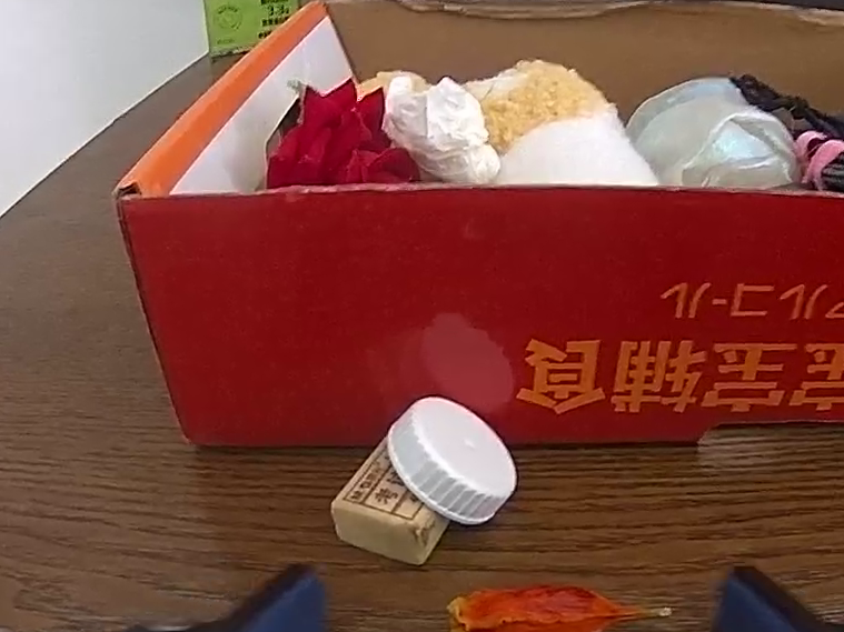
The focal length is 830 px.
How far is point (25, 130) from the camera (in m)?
0.70
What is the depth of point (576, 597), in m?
0.15
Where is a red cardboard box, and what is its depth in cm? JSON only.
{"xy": [644, 328], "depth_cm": 18.0}
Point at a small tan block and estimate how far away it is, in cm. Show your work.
Pixel: (385, 519)
Opposite edges: (348, 482), (432, 553)
Apparent size = sqrt((432 - 348)**2 + (553 - 482)**2) = 110 px
Real size ~ 2.4 cm
Distance from the camera = focal length * real size / apparent size = 830 * 2.4 / 110 = 18.1 cm
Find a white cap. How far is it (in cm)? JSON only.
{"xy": [452, 463], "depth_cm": 17.1}
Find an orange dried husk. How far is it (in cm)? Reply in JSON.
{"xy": [538, 619], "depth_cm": 14.8}
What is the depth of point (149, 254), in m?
0.17
